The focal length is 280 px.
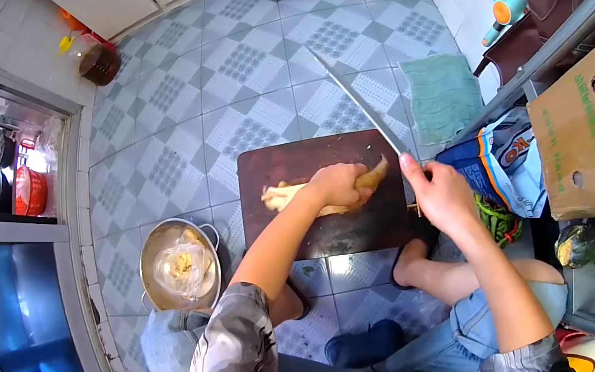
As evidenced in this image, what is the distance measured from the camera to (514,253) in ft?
1.905

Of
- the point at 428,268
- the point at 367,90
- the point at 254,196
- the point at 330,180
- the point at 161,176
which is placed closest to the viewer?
the point at 330,180

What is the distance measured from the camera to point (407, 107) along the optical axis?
0.739 meters

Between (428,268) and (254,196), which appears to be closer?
(428,268)

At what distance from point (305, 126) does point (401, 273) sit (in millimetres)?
478

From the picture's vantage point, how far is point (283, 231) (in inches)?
14.77

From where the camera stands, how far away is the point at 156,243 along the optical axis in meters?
0.768

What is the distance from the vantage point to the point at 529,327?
0.193 m

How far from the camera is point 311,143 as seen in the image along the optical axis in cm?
60.7

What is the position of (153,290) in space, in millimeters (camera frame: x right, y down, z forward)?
(-467, 310, 757)

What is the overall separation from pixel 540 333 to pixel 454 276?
22.6 cm

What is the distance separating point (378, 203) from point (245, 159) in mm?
316

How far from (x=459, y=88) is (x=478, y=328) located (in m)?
0.701

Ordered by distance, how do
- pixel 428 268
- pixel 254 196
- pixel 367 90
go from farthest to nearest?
pixel 367 90
pixel 254 196
pixel 428 268

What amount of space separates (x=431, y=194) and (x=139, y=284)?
3.220 feet

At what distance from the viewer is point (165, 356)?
0.307m

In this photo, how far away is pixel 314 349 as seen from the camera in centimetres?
69.3

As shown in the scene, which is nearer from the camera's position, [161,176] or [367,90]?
[367,90]

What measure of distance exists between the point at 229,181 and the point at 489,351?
0.750 metres

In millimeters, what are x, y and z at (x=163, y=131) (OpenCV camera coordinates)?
(-475, -202, 898)

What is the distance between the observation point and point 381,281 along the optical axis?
0.684 metres

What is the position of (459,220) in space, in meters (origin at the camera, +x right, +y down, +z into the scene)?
(0.175, 0.034, 0.267)
